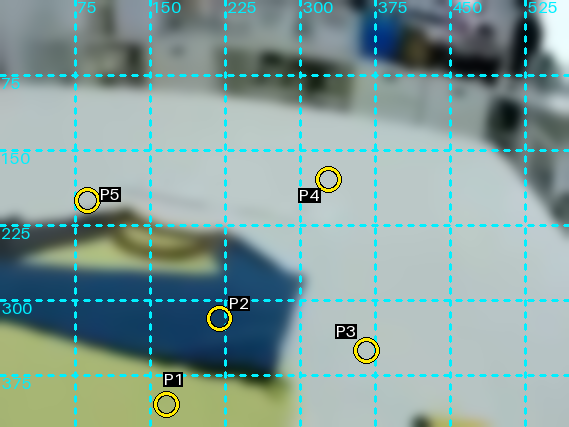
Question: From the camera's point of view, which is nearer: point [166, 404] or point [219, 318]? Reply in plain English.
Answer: Out of point [166, 404] and point [219, 318], closest to the camera is point [166, 404].

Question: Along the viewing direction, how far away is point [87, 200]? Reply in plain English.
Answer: The depth of point [87, 200] is 55.7 cm.

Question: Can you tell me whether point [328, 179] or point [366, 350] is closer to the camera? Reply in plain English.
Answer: Of the two, point [328, 179] and point [366, 350], the one nearest the camera is point [366, 350].

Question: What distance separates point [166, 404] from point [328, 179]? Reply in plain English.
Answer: Measured in 3D, the distance from point [166, 404] to point [328, 179] is 49.1 cm.

